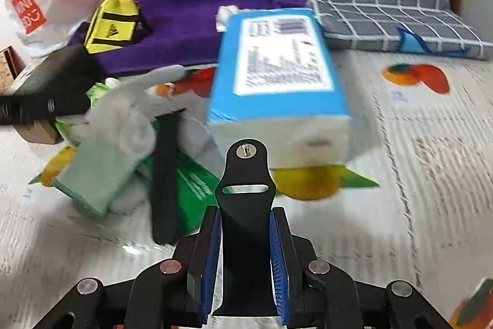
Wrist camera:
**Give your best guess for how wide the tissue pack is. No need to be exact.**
About 9 cm.

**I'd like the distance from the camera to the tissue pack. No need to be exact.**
About 17 cm.

